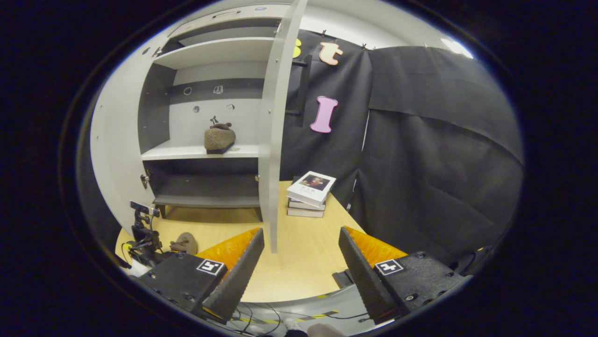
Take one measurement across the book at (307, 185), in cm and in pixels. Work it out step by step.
Real size ≈ 17.8 cm
Opposite edges: (295, 181), (327, 193)
Size in pixels = √((327 − 295)² + (193 − 181)²) = 34 px
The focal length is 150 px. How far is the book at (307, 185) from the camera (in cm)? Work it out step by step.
Depth = focal length × real size ÷ size in pixels = 150 × 17.8 ÷ 34 = 78.5 cm
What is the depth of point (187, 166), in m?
0.604
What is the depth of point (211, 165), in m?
0.657
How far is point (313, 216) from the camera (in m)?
0.643
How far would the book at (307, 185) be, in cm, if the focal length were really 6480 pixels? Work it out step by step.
Depth = focal length × real size ÷ size in pixels = 6480 × 17.8 ÷ 34 = 3392.5 cm
